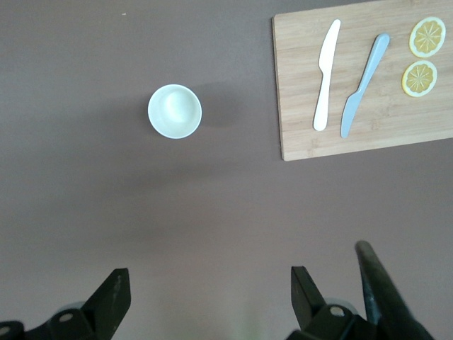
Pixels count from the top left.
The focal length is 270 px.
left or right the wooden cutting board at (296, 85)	right
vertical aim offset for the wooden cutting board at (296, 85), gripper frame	17 cm up
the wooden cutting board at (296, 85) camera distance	45 cm
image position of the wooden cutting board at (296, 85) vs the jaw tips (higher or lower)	higher
